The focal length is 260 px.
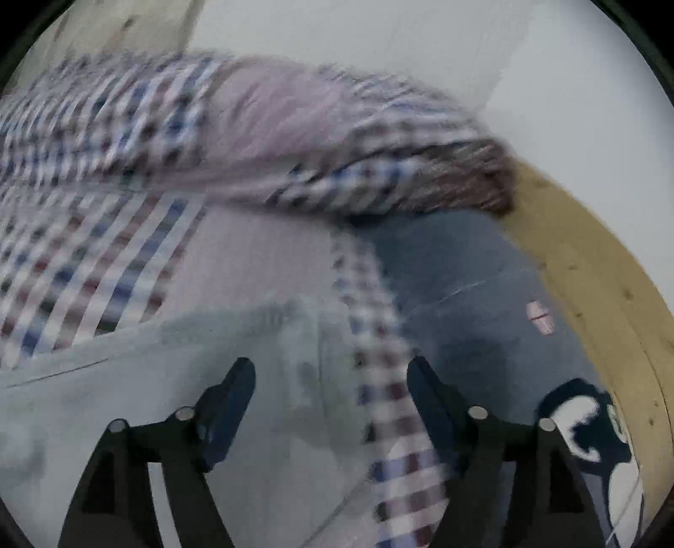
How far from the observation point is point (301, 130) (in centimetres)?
34.4

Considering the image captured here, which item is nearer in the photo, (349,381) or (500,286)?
(349,381)

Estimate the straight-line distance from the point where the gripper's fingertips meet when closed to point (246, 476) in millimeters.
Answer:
167

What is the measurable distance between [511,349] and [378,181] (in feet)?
1.123

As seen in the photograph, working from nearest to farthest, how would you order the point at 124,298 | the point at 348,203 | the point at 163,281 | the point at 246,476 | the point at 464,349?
1. the point at 246,476
2. the point at 124,298
3. the point at 163,281
4. the point at 464,349
5. the point at 348,203

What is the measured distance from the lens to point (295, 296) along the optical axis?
36.9 centimetres

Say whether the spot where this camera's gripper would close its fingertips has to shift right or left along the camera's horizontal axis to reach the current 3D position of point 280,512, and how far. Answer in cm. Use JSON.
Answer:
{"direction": "left", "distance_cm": 4.9}

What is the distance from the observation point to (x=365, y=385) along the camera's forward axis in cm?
31.6

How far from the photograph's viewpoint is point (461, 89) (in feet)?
2.044

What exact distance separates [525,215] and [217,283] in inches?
26.96

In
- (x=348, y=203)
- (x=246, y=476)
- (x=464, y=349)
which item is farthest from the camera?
(x=348, y=203)

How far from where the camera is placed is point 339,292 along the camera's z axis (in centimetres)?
41.5

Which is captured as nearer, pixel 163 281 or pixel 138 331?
pixel 138 331

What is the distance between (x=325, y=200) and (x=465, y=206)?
0.991ft

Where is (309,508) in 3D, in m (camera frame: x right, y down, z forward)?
(-0.022, 0.207, 0.188)

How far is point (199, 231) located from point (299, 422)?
313 mm

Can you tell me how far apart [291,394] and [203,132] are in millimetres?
387

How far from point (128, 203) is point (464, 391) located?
0.585 metres

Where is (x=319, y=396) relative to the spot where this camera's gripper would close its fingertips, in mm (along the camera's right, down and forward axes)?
(-15, 81, 153)

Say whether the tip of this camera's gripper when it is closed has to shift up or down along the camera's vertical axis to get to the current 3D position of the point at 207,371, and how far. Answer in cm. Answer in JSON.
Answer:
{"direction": "down", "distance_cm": 4.5}

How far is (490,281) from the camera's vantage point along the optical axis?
380 mm

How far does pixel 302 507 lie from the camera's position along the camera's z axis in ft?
0.611

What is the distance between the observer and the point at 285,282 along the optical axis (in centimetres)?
37.8

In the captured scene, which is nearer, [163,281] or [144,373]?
[144,373]

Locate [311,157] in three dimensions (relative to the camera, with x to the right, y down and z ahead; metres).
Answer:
(-0.034, -0.214, 0.372)

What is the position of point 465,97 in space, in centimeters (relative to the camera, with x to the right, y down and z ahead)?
(47.8, -70.4, 64.3)

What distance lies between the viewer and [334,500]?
201 millimetres
